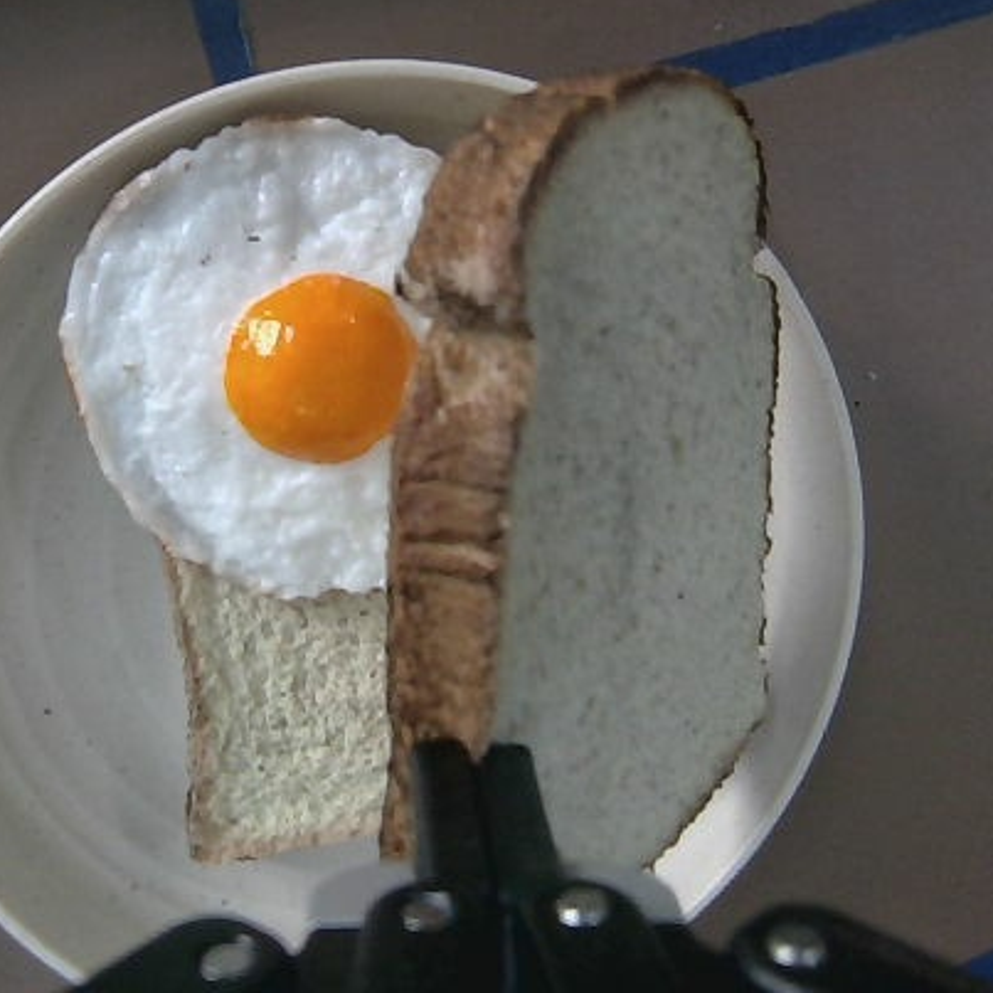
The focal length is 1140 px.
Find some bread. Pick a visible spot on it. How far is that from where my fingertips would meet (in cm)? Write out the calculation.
Where the fingertips would meet: at (470, 822), depth ≈ 16.0 cm
Bread: at (580, 476), depth ≈ 15.0 cm
Ahead = object depth − fingertip depth = 15.0 − 16.0 = -1.0 cm
Right of the fingertips ≈ 1.4 cm
Down from the fingertips ≈ -4.9 cm
Distance = √(ahead² + right² + down²) = √((-1.0)² + 1.4² + (-4.9)²) = 5.2 cm
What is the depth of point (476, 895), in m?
0.118
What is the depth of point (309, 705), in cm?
23.0
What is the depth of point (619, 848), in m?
0.172
